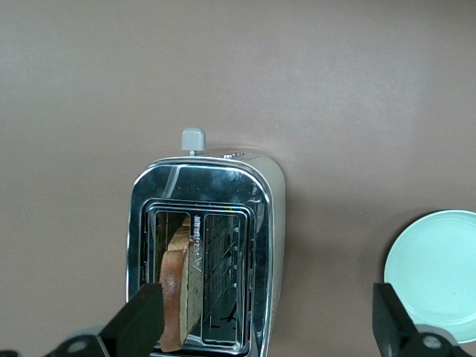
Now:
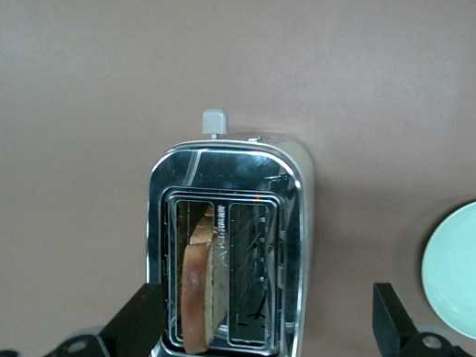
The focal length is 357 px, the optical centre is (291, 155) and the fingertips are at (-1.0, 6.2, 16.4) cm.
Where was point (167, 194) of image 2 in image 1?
[147, 205]
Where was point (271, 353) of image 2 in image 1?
[240, 352]
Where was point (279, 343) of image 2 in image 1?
[248, 343]
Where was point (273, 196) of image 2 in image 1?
[244, 208]
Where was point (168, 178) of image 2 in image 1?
[149, 191]
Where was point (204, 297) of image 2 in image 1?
[180, 299]
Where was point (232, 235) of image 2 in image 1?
[207, 243]
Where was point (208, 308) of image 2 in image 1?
[183, 310]
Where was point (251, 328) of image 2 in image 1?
[224, 329]
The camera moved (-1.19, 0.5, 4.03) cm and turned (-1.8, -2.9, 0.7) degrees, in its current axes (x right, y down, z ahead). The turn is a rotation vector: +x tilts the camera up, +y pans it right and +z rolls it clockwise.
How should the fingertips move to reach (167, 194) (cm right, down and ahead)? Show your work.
Match in image 1: (147, 205)
Lens distortion: small
Without the rotation = (147, 205) rotated by (1.8, 2.9, -0.7) degrees = (169, 194)
Parallax in x = 169 - 167 = 2 px, too small to triangulate
Depth by eye ≈ 33.6 cm
Right of the camera = (x - centre x) · depth / focal length = (167 - 291) · 33.6 / 357 = -11.7 cm
Down from the camera = (y - centre y) · depth / focal length = (194 - 155) · 33.6 / 357 = 3.7 cm
From the fingertips = (right, down, depth) - fingertips = (-11.7, 3.7, 33.6) - (-1.0, 6.2, 16.4) = (-10.7, -2.5, 17.2) cm
If I closed now, would that point be between the fingertips? no
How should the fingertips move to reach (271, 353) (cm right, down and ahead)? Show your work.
Match in image 1: (240, 352)
Lens distortion: small
Without the rotation = (240, 352) rotated by (1.8, 2.9, -0.7) degrees = (261, 337)
Parallax in y = 337 - 353 = -16 px
Pixels from centre = 337 - 155 = 182 px
Depth = (focal length · move down - pixels from centre · move ahead) / parallax = (357 · 0.5 - 182 · 4.03) / (-16) = (178.5 - 733.46) / (-16) = -554.96 / (-16) = 34.7 cm
Right of the camera ≈ -2.1 cm
Down from the camera ≈ 19.5 cm
From the fingertips = (right, down, depth) - fingertips = (-2.1, 19.5, 34.7) - (-1.0, 6.2, 16.4) = (-1.1, 13.3, 18.3) cm
If I closed now, would that point be between the fingertips? no
